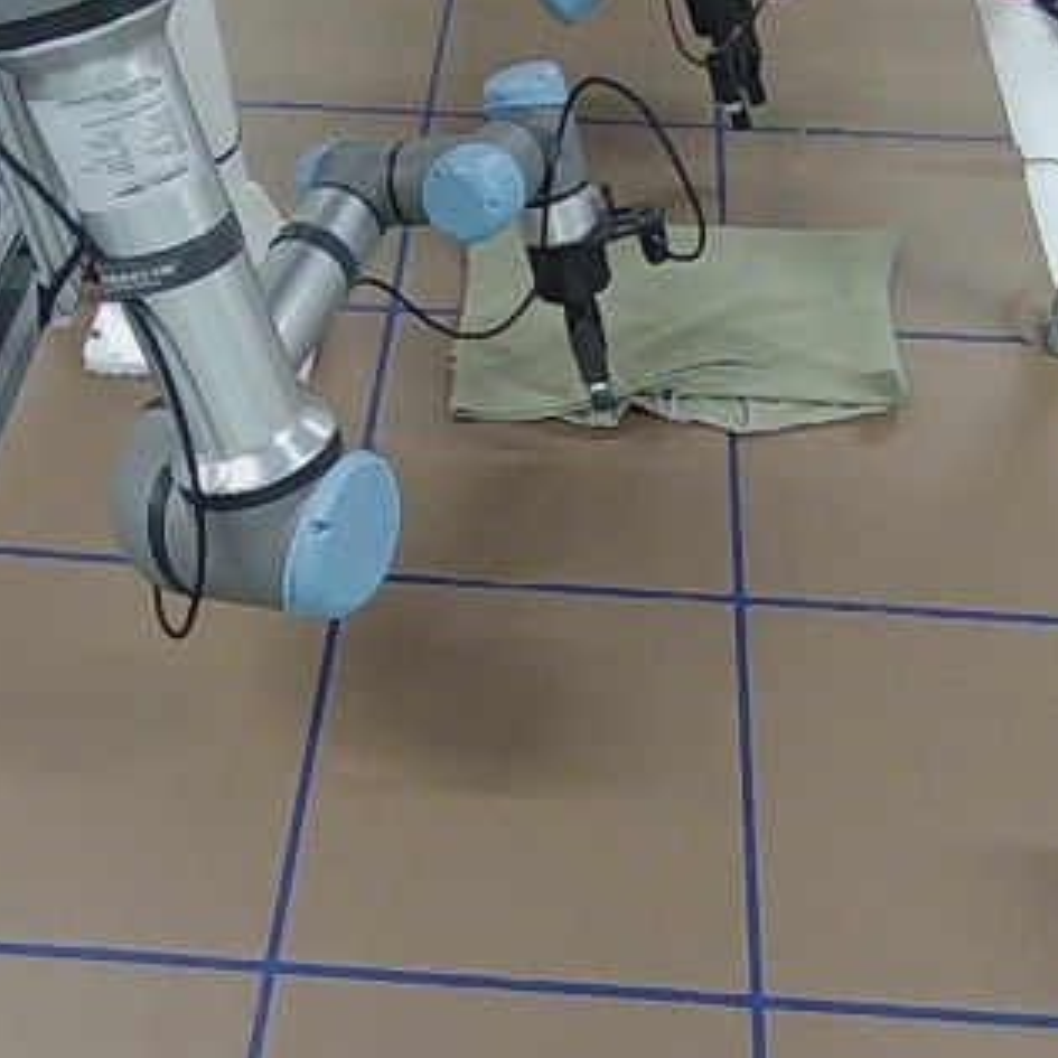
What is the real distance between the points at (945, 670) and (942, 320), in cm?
50.4
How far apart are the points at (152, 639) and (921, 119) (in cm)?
126.6
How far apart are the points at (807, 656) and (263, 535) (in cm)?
60.0
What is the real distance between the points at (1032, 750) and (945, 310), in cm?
60.4
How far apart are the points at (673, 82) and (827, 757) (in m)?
1.094
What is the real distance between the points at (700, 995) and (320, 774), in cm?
38.4
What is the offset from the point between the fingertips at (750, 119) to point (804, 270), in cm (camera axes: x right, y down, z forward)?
5.7, 20.2, -4.2
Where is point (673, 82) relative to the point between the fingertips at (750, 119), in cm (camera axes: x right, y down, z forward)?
-6.9, -13.7, 20.9
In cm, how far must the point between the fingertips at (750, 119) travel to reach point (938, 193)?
27.6
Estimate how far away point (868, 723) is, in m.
1.158
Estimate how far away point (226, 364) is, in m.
0.756
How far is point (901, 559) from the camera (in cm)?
126.8
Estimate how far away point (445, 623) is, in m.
1.219
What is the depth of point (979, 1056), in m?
0.984
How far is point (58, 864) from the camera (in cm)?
107.2
